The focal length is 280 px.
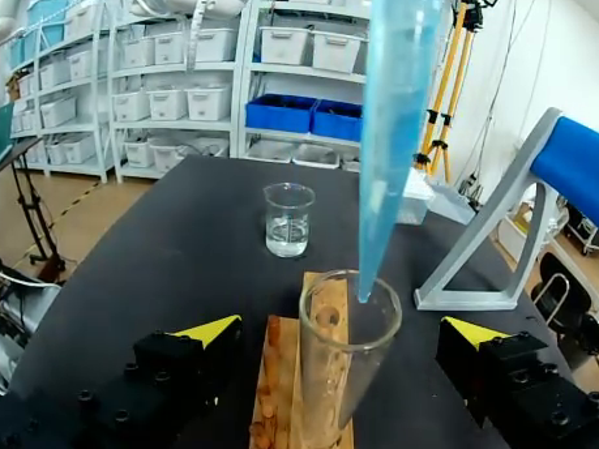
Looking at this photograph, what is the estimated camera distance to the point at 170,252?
35.8 cm

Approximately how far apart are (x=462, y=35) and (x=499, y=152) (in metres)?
1.19

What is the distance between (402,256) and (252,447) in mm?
329

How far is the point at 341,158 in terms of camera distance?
207.6 centimetres

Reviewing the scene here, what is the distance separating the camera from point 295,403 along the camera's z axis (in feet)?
0.61

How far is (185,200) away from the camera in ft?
1.56

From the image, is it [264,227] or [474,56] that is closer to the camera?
[264,227]

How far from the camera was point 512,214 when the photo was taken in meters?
1.72

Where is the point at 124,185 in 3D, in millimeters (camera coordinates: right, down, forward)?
(-1540, -324, 2034)

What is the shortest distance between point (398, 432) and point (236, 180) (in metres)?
0.51

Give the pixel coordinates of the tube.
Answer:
(342, 375)

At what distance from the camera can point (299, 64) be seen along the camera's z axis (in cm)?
146.6

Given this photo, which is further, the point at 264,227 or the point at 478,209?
the point at 478,209

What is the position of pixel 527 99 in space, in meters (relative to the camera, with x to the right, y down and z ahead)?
(2.076, -1.202, 1.712)

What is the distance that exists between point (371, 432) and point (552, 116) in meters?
0.34

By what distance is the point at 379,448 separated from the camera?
16.8cm

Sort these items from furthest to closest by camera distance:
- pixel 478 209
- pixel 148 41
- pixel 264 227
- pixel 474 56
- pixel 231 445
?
pixel 478 209
pixel 474 56
pixel 148 41
pixel 264 227
pixel 231 445

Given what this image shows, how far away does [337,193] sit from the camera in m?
0.54
